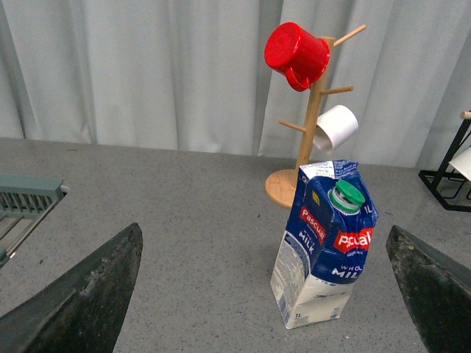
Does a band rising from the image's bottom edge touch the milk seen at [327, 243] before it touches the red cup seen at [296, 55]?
Yes
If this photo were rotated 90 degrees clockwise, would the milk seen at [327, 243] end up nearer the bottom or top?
Bottom
